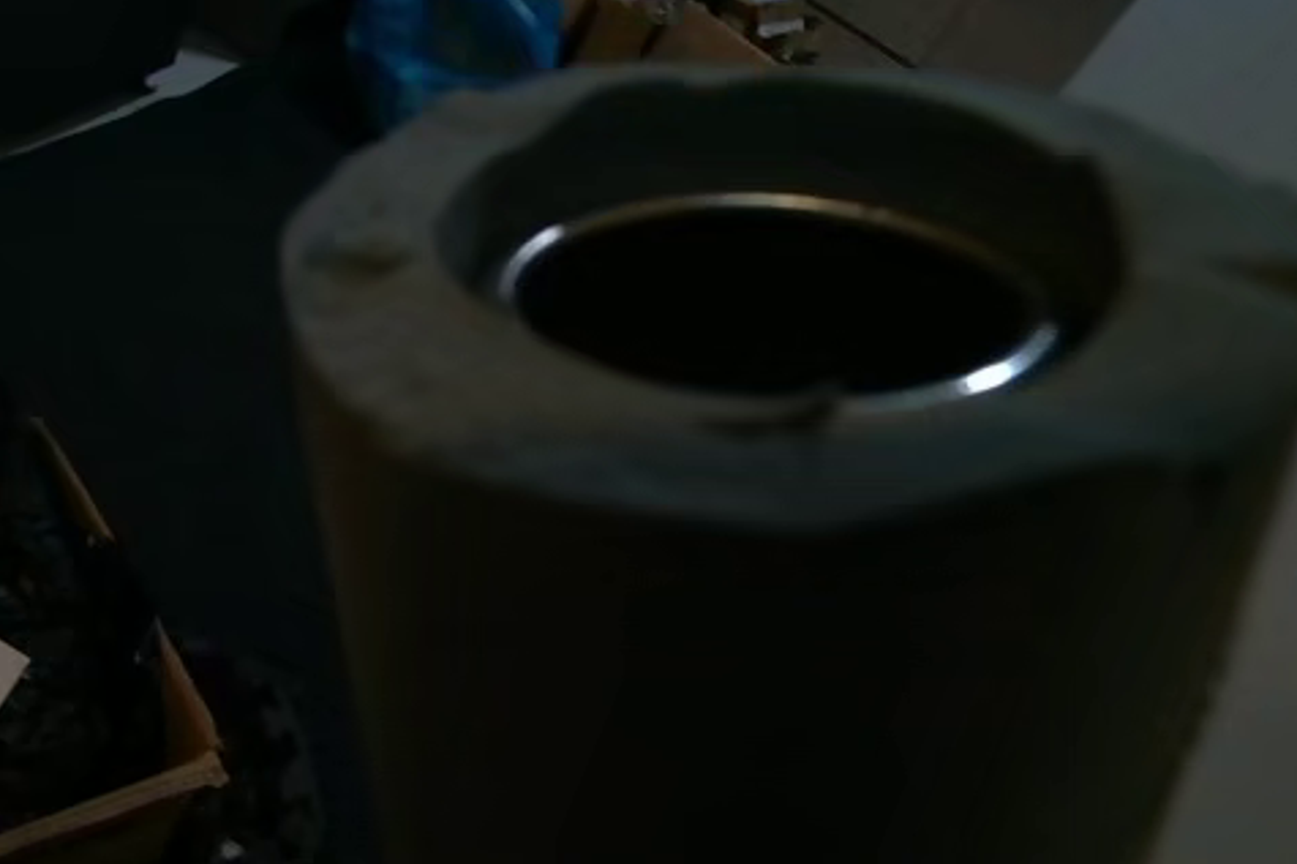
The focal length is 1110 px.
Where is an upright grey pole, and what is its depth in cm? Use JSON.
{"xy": [783, 598], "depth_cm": 6.3}
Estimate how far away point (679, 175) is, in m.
0.096
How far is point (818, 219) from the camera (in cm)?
9.0
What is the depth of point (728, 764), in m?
0.069
